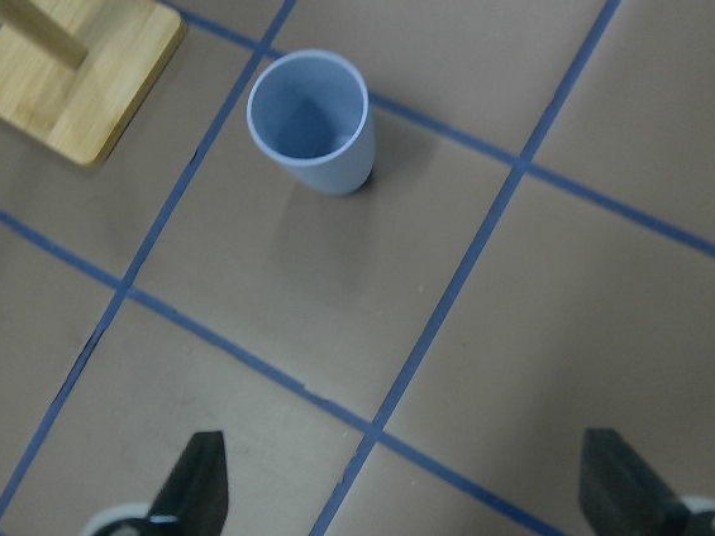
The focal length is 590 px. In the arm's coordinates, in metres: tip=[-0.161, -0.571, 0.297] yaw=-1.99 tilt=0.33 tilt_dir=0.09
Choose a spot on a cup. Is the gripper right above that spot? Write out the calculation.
Cup: at (311, 123)
Going straight down, the gripper lands at: (448, 381)
Offset right in the image: about -0.099 m
Offset up in the image: about 0.199 m
Image right, in the arm's axes = (cos(yaw), sin(yaw)) = (cos(-1.99), sin(-1.99)) = (-0.407, -0.913)
Image up, in the arm's axes = (-sin(yaw), cos(yaw)) = (0.913, -0.407)
Move = offset right * image right + offset up * image up = -0.099 * (-0.407, -0.913) + 0.199 * (0.913, -0.407) = (0.222, 0.009) m
Target = tip + move = (-0.161, -0.571) + (0.222, 0.009) = (0.061, -0.562) m
Distance to move = sqrt(0.222^2 + 0.009^2) = 0.222 m
Lined up (within 0.02 m)? 0.222 >= 0.02, so no
